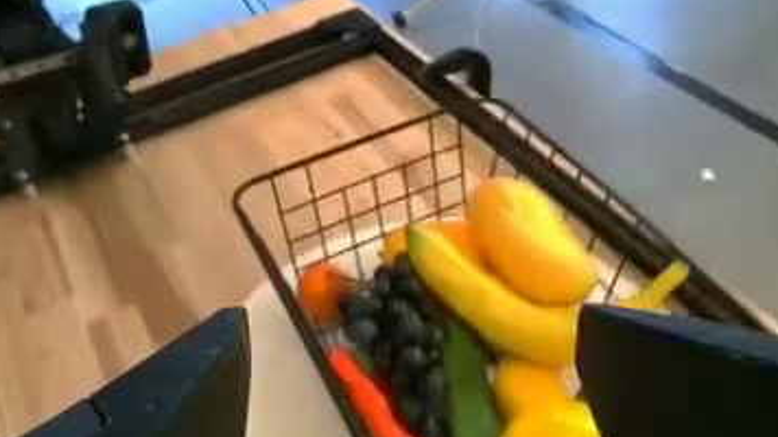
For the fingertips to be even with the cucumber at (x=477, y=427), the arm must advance 27.1 centimetres.
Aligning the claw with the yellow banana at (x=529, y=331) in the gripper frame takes 10.2 centimetres right and 17.2 centimetres down.
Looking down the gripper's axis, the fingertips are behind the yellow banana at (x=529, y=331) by 30.2 centimetres.
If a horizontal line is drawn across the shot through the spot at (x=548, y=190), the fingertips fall below it.
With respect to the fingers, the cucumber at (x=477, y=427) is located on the right.
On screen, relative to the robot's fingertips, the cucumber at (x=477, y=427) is lower.
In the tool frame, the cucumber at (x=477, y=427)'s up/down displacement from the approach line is 22.3 centimetres down.
